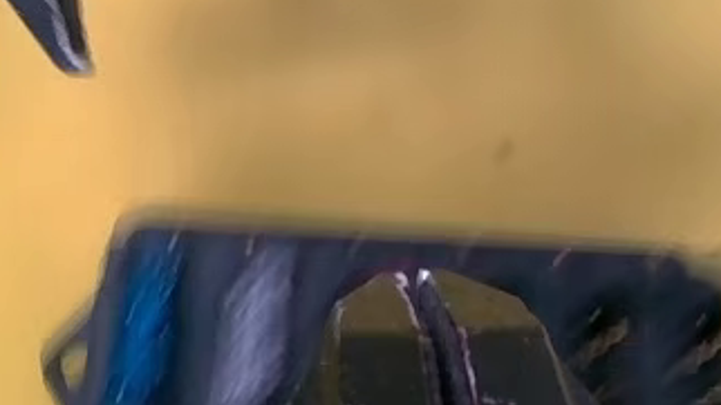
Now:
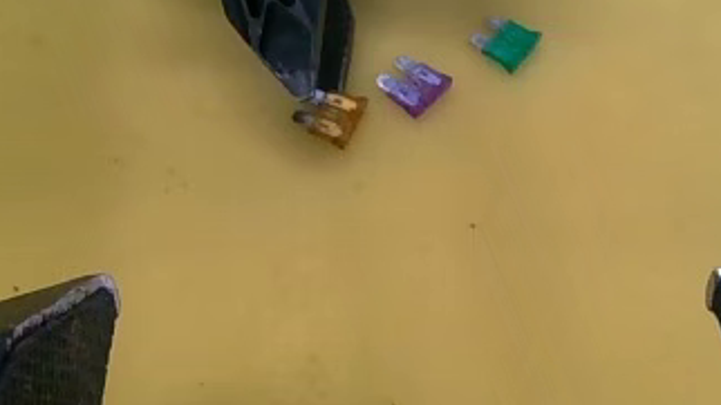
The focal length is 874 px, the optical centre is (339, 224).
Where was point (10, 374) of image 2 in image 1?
on the gripper
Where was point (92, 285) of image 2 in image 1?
on the gripper
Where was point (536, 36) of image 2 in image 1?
out of view
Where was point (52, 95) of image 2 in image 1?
out of view
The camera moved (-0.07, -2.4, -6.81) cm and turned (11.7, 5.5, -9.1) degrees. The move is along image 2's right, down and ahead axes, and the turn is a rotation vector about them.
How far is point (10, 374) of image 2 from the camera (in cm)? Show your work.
Match in image 1: it moves with the camera, so can't triangulate
Depth: about 7.2 cm
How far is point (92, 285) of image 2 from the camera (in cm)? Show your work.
Match in image 1: it moves with the camera, so can't triangulate
Depth: about 10.2 cm
